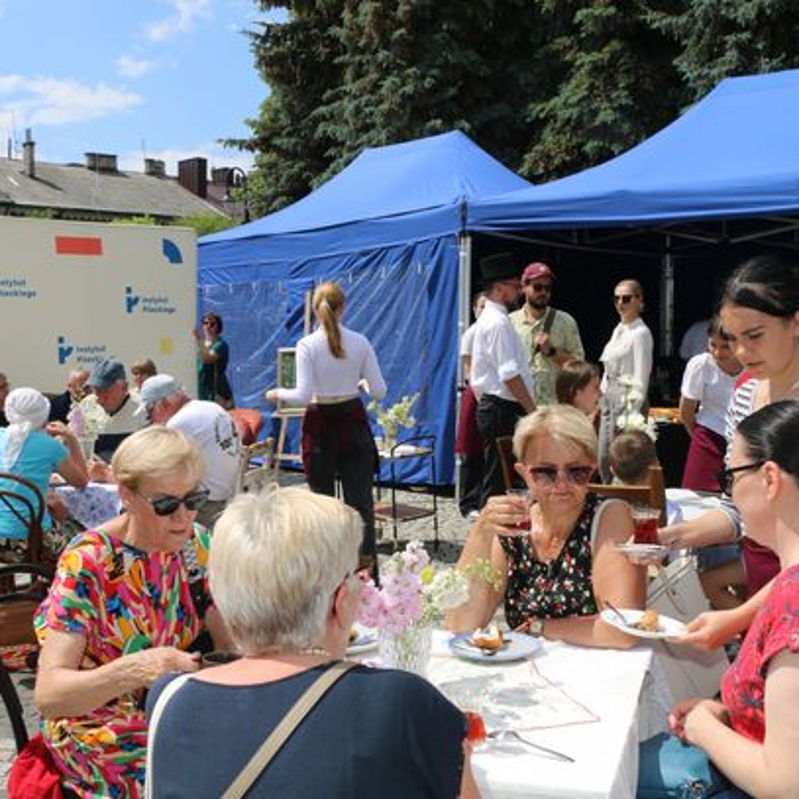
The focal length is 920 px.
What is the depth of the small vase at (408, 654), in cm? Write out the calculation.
Opposite edges: (378, 650), (431, 650)
Real span ≈ 11.3 cm
Span in the image = 431 - 378 = 53 px
Depth = focal length · real span / span in the image = 920 · 11.3 / 53 = 196.2 cm
